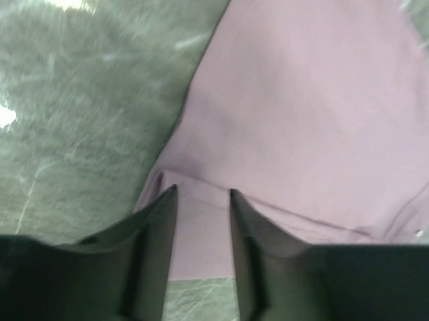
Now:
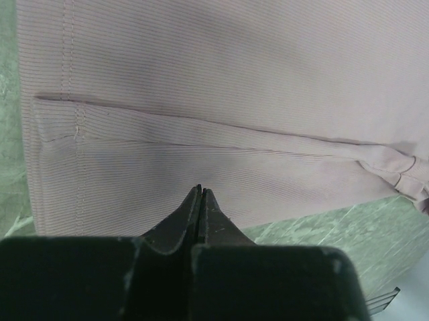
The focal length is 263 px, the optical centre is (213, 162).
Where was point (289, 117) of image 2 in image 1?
[290, 201]
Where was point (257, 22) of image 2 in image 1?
[283, 143]
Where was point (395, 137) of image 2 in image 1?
[357, 226]
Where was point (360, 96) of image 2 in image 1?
[336, 194]
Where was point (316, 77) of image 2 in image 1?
[310, 178]
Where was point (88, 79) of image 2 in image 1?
[187, 161]
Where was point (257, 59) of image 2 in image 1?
[278, 163]
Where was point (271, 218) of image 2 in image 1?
hidden
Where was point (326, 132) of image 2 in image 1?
[311, 214]
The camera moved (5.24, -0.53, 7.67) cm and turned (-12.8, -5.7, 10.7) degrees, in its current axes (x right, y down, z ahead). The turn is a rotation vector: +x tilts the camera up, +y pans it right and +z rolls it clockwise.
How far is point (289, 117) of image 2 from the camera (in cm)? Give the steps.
Same point in image 1: (290, 201)
Lens distortion: small
With the camera's turn undone = (290, 201) rotated by (12.8, 5.7, -10.7) degrees = (320, 125)
Disparity in x = 320 - 289 = 31 px
Pixels from centre = 320 - 213 = 107 px
Depth = (focal length × move right - pixels from centre × move ahead) / disparity = (263 × 5.24 - 107 × 7.67) / 31 = (1378.12 - 820.69) / 31 = 557.43 / 31 = 18.0 cm
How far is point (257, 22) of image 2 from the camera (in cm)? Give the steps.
Same point in image 1: (283, 143)
Lens distortion: small
With the camera's turn undone = (283, 143) rotated by (12.8, 5.7, -10.7) degrees = (305, 64)
Disparity in x = 305 - 257 = 48 px
Pixels from centre = 305 - 213 = 92 px
Depth = (focal length × move right - pixels from centre × move ahead) / disparity = (263 × 5.24 - 92 × 7.67) / 48 = (1378.12 - 705.64) / 48 = 672.48 / 48 = 14.0 cm
